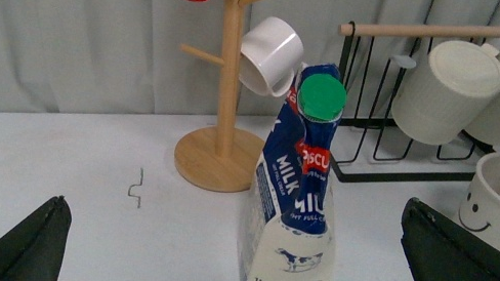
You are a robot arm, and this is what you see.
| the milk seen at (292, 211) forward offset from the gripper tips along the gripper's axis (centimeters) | 13.5 |
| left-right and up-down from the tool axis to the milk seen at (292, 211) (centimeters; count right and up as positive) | [6.2, -13.1] |
